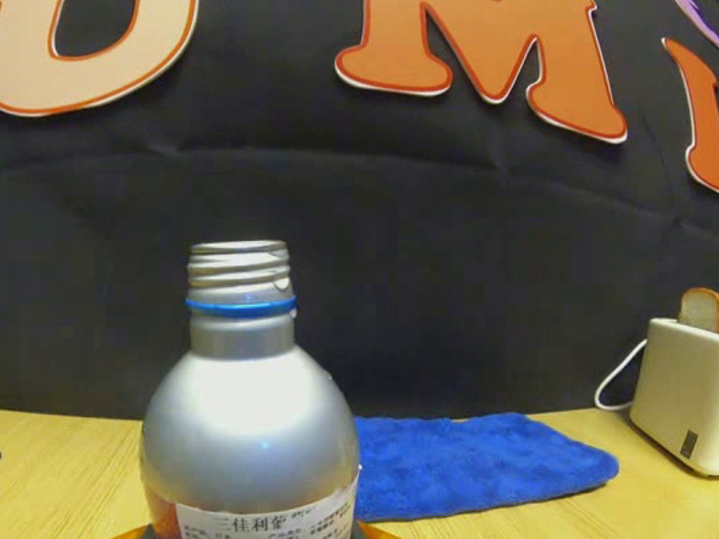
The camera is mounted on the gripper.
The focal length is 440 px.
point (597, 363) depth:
19.1 inches
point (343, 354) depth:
16.0 inches
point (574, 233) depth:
18.1 inches
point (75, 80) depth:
12.2 inches
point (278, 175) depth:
14.6 inches
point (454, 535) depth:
8.9 inches
